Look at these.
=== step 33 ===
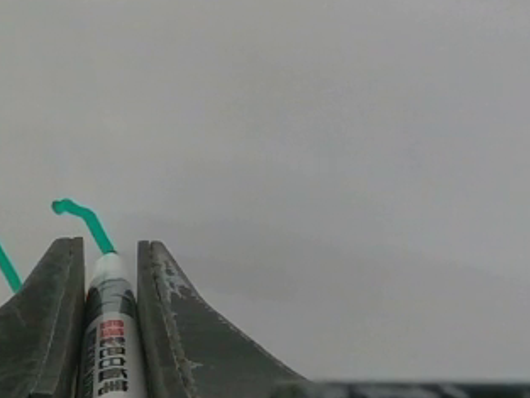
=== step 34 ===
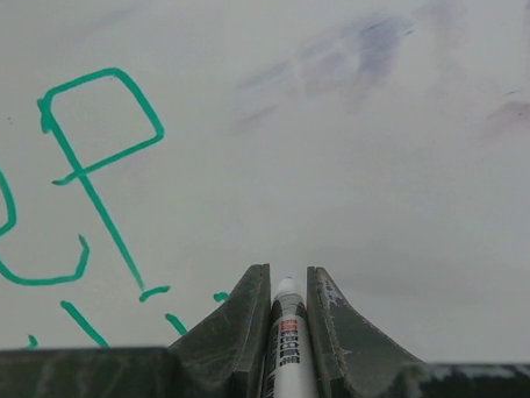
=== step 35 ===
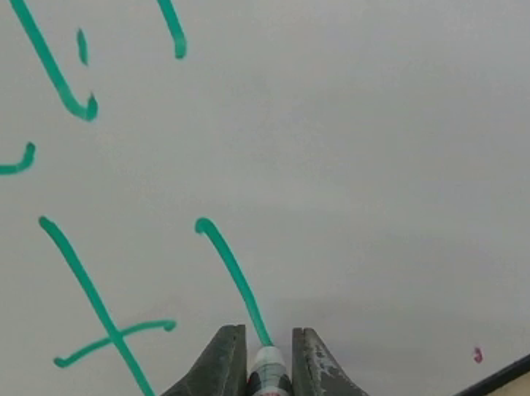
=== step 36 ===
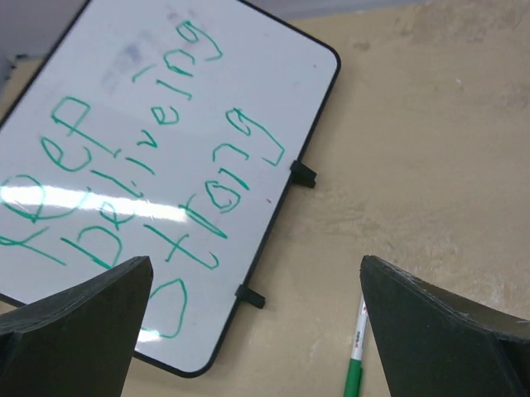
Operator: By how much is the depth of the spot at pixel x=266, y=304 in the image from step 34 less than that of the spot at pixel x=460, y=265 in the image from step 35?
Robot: 2.2 in
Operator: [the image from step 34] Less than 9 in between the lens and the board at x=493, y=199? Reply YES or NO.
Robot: YES
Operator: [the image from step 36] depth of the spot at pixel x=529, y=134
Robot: 15.2 in
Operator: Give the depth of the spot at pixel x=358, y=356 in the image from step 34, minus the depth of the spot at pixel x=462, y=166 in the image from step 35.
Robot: -3.3 in
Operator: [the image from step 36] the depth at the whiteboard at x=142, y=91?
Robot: 15.5 in
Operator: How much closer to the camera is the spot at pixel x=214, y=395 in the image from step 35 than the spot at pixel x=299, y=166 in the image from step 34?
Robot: 2.9 in
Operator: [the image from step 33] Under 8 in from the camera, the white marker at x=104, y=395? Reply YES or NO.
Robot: YES
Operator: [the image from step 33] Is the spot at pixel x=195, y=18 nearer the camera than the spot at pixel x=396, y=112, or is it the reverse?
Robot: the spot at pixel x=195, y=18
